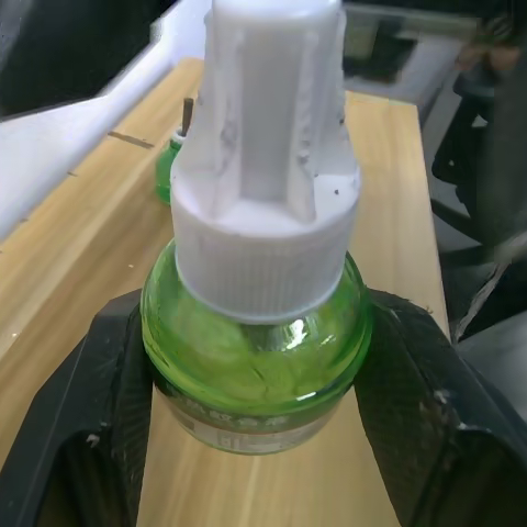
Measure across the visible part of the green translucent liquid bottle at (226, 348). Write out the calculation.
Physical size ≈ 3.6 cm
Edge pixels: (144, 342), (362, 360)
Size in pixels = √((362 − 144)² + (360 − 342)²) = 219 px
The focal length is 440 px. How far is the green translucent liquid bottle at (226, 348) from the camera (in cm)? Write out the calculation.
Distance from the camera = focal length × physical size / size in pixels = 440 × 3.6 / 219 = 7.2 cm
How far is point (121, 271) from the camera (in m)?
0.271
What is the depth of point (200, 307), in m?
0.066
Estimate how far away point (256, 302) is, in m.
0.061
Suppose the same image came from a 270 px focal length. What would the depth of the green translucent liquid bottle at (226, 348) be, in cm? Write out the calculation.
Distance from the camera = focal length × physical size / size in pixels = 270 × 3.6 / 219 = 4.4 cm
